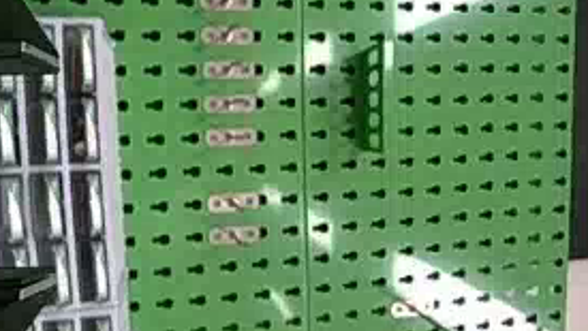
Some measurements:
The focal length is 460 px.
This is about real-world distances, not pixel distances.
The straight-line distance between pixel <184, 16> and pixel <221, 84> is five inches.
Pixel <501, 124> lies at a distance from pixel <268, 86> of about eighteen inches.
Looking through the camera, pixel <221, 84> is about thirty inches away.
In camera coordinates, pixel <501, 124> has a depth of thirty-six inches.
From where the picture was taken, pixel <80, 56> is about twenty-one inches away.
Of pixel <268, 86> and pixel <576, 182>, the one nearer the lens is pixel <268, 86>.
